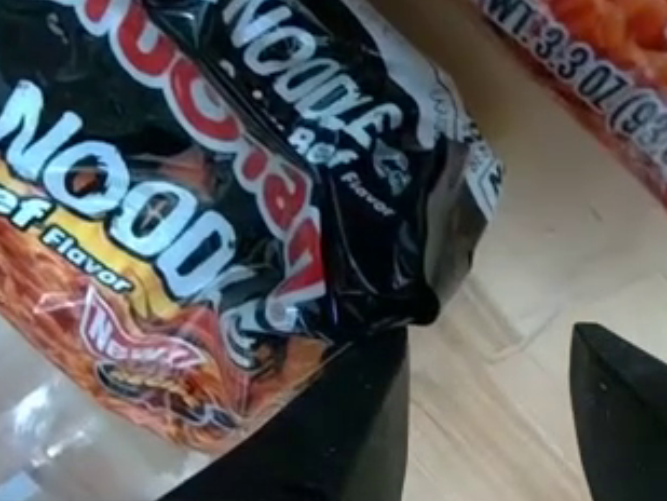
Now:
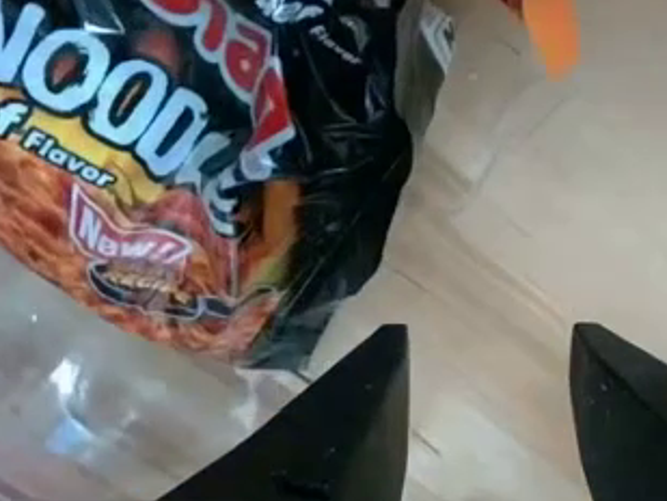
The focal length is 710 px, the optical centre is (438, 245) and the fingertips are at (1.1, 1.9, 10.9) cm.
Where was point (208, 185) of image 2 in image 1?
[228, 311]
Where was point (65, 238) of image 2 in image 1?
[75, 335]
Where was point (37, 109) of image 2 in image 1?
[60, 207]
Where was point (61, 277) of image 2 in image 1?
[68, 366]
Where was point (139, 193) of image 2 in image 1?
[154, 306]
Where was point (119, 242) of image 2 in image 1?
[129, 348]
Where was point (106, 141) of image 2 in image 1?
[127, 249]
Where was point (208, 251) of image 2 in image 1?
[220, 368]
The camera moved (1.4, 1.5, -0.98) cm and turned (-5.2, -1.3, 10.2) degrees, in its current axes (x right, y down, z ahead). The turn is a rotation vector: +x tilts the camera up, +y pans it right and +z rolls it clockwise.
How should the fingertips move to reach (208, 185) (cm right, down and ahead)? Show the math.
Match in image 1: (228, 311)
Lens distortion: small
Without the rotation = (228, 311) rotated by (5.2, 1.3, -10.2) degrees = (256, 281)
Parallax in y = 281 − 185 = 96 px
Pixels from centre = 281 − 245 = 36 px
Depth = (focal length × move down − pixels from centre × move ahead) ÷ parallax = (710 × 1.5 − 36 × (-0.98)) ÷ 96 = (1065 − (-35.28)) ÷ 96 = 1100.28 ÷ 96 = 11.5 cm
Right of the camera = (x − centre x) × depth ÷ focal length = (208 − 438) × 11.5 ÷ 710 = -3.7 cm
Down from the camera = (y − centre y) × depth ÷ focal length = (185 − 245) × 11.5 ÷ 710 = -1.0 cm
Offset = (right, down, depth) − fingertips = (-3.7, -1.0, 11.5) − (1.1, 1.9, 10.9) = (-4.8, -2.9, 0.6) cm
Would the fingertips close on that exact spot? no
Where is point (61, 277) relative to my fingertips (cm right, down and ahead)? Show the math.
Match in image 1: (68, 366)
Lens distortion: small
Without the rotation = (68, 366) rotated by (5.2, 1.3, -10.2) degrees = (114, 360)
Parallax in y = 360 − 277 = 83 px
Pixels from centre = 360 − 245 = 115 px
Depth = (focal length × move down − pixels from centre × move ahead) ÷ parallax = (710 × 1.5 − 115 × (-0.98)) ÷ 83 = (1065 − (-112.7)) ÷ 83 = 1177.7 ÷ 83 = 14.2 cm
Right of the camera = (x − centre x) × depth ÷ focal length = (61 − 438) × 14.2 ÷ 710 = -7.5 cm
Down from the camera = (y − centre y) × depth ÷ focal length = (277 − 245) × 14.2 ÷ 710 = 0.6 cm
Offset = (right, down, depth) − fingertips = (-7.5, 0.6, 14.2) − (1.1, 1.9, 10.9) = (-8.6, -1.3, 3.3) cm
Would the fingertips close on that exact spot? no
